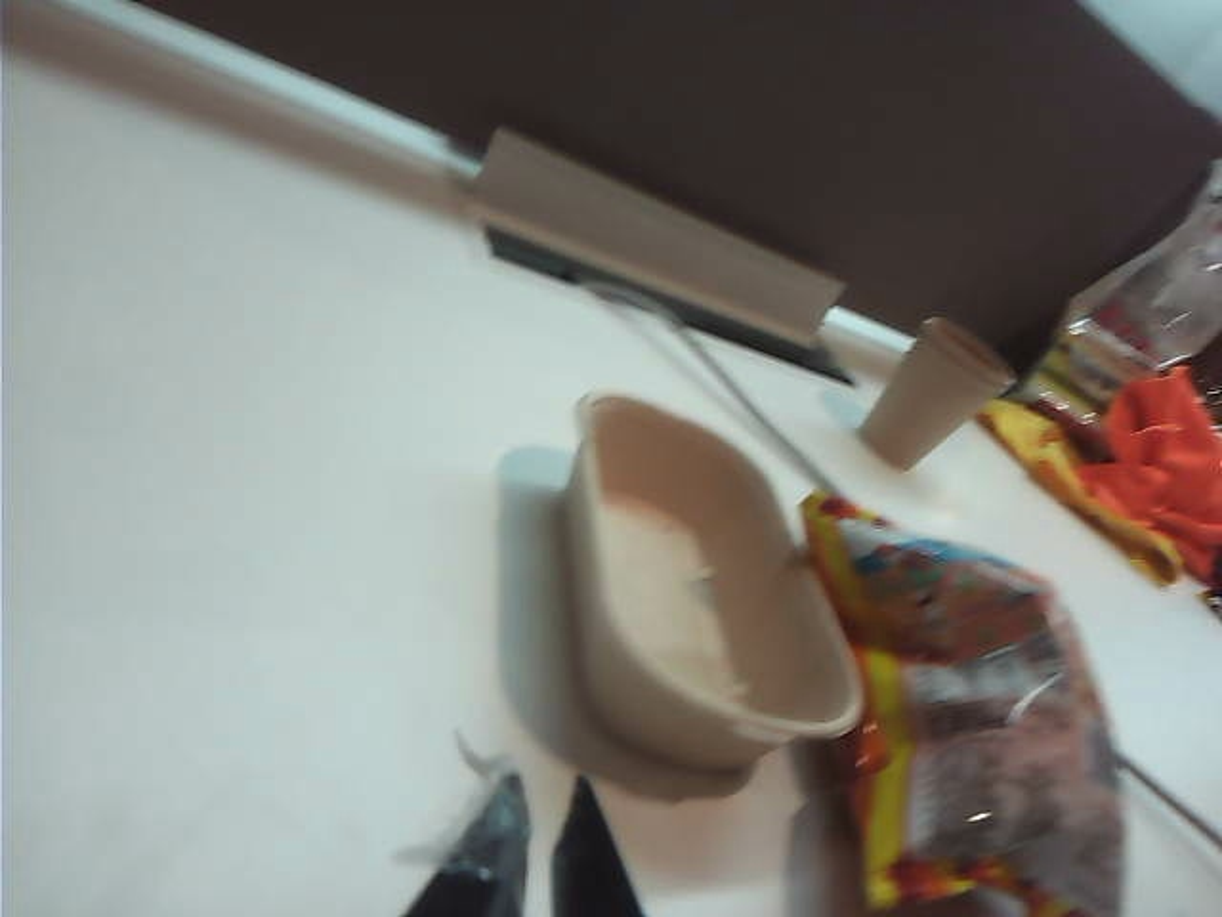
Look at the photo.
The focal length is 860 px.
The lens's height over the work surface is 0.229m.
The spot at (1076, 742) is 0.079m above the work surface.
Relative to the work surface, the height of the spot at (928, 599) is 0.074m.
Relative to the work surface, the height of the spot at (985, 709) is 0.071m.
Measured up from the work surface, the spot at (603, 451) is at 0.026m.
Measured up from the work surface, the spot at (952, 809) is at 0.050m.
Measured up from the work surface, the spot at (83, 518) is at 0.000m.
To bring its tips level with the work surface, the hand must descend 0.151m.
